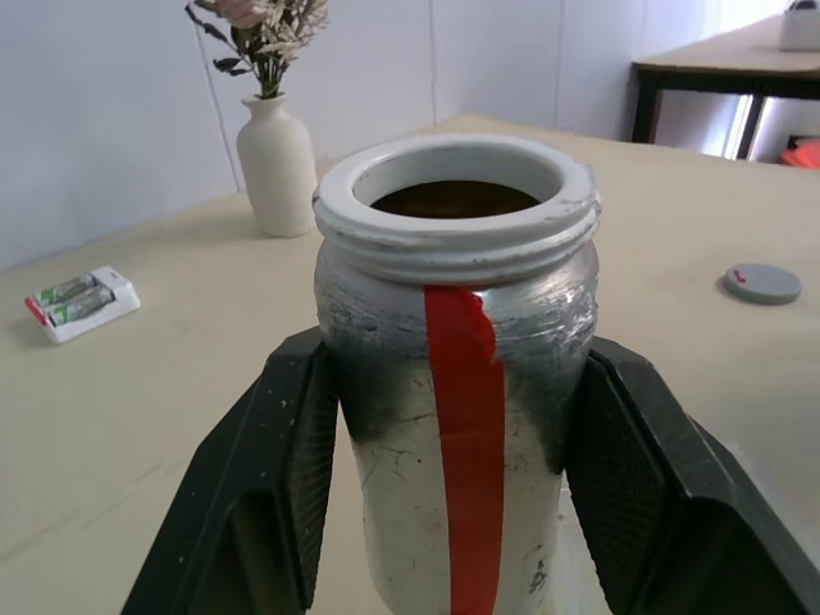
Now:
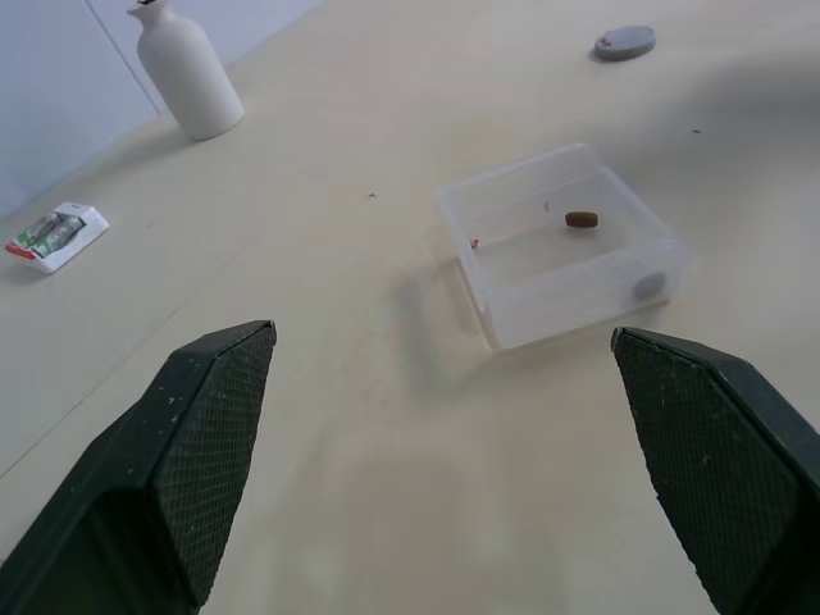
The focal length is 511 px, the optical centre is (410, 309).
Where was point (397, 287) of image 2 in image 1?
hidden
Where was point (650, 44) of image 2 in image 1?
[792, 296]
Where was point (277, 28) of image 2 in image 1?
[381, 140]
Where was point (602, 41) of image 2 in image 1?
[735, 274]
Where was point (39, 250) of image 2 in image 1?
[54, 317]
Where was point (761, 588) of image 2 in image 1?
on the gripper
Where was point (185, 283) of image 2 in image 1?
[184, 429]
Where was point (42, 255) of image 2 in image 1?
[56, 324]
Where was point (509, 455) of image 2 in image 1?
out of view
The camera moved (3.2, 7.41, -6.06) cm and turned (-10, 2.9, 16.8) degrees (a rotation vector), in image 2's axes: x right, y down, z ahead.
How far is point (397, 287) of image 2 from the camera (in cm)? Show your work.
Match in image 1: hidden, so can't triangulate
Estimated depth ≈ 29.1 cm
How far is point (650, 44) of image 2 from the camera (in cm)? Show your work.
Match in image 1: (792, 296)
Lens distortion: small
Corrected for the turn = (792, 296) rotated by (10, -2.9, -16.8) degrees = (734, 101)
Parallax in x = 734 - 650 = 84 px
Pixels from centre = 734 - 410 = 324 px
Depth = (focal length * move right - pixels from centre * move ahead) / parallax = (511 * 3.2 - 324 * (-6.06)) / 84 = (1635.2 - (-1963.44)) / 84 = 3598.64 / 84 = 42.8 cm
